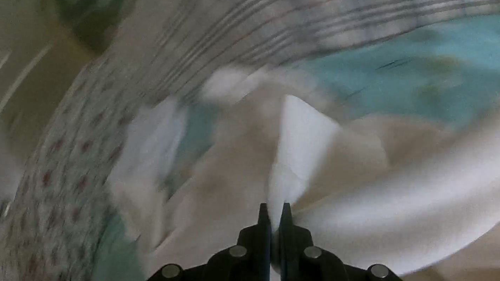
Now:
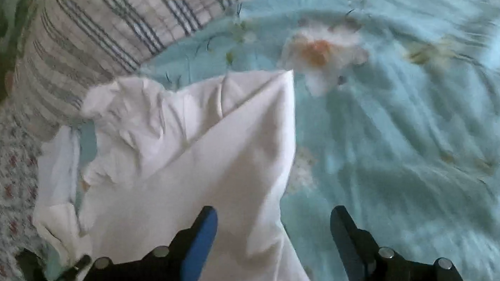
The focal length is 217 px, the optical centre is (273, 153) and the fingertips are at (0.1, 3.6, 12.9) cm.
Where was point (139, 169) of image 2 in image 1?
[266, 186]
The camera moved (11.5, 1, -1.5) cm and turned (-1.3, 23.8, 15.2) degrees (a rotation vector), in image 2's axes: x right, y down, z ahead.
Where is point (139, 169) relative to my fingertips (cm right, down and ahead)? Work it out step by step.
Match in image 1: (266, 186)
Lens distortion: too large to triangulate
Depth by eye ≈ 28.9 cm
Right of the camera ≈ -20.7 cm
Down from the camera ≈ 2.4 cm
Offset = (right, down, depth) - fingertips = (-20.7, 2.4, 28.9) - (0.1, 3.6, 12.9) = (-20.8, -1.2, 16.0) cm
Between the fingers? no
